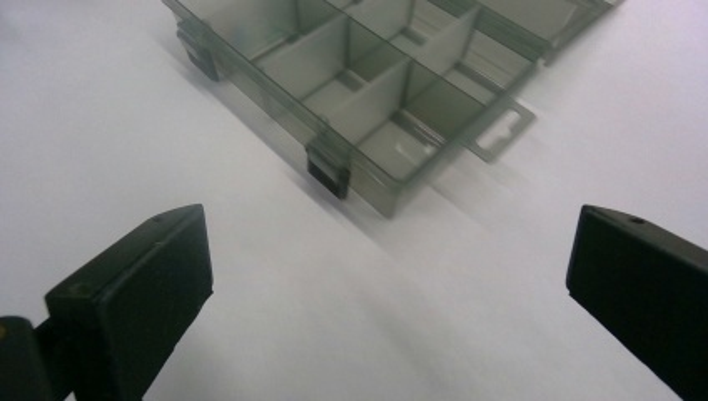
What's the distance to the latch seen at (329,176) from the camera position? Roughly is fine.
18cm

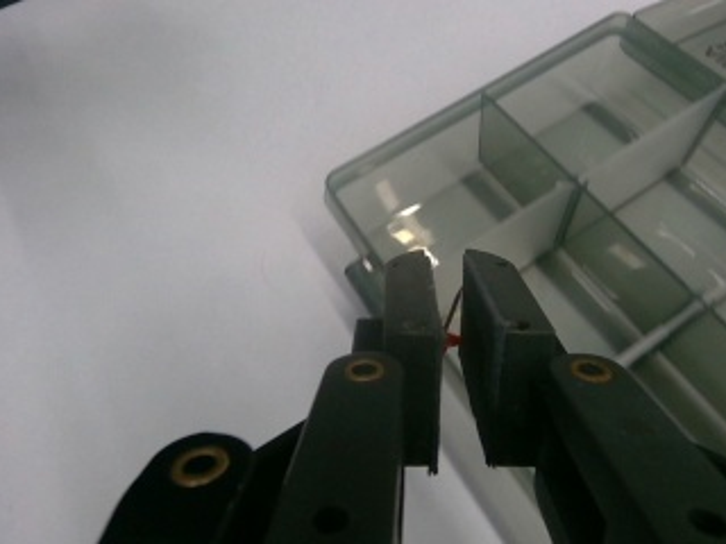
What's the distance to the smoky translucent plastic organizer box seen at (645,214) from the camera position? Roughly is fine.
18cm

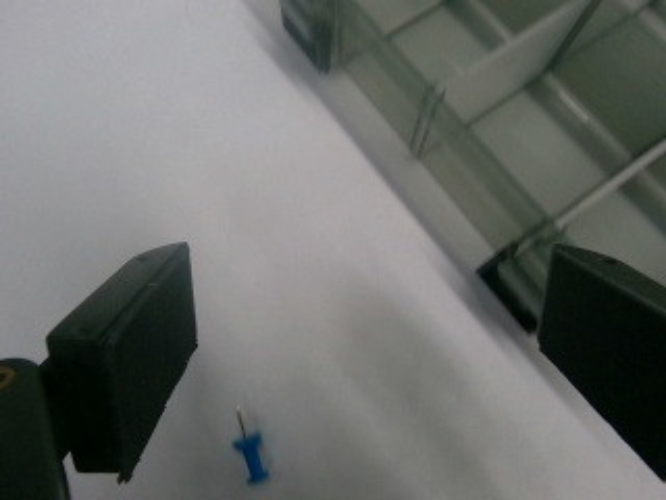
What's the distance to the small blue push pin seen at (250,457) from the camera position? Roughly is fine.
14cm

